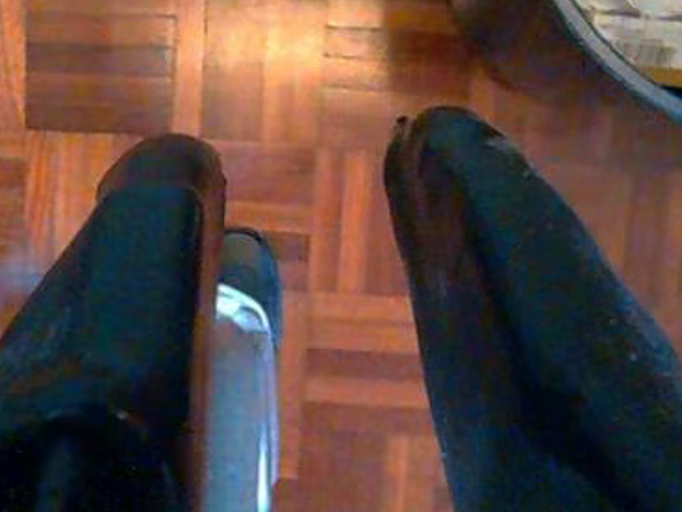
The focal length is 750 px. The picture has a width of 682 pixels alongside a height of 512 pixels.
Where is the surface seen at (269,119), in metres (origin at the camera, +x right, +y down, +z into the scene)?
(-0.062, -0.116, 0.640)

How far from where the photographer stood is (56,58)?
2.044 ft

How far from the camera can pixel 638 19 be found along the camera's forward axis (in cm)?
49.0

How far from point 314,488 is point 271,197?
10.71 inches

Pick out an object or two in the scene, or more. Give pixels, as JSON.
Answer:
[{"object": "black bin", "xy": [521, 4]}]

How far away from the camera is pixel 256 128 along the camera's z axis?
25.23 inches

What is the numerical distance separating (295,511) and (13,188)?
387mm

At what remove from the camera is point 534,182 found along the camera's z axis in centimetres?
8.7

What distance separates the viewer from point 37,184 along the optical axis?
639 millimetres

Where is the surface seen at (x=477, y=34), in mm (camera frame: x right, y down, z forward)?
(104, -170, 580)

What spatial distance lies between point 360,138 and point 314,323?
6.65 inches

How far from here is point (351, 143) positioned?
0.647 m

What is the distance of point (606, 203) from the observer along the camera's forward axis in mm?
675

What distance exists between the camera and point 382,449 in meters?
0.697

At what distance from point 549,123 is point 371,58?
164 millimetres
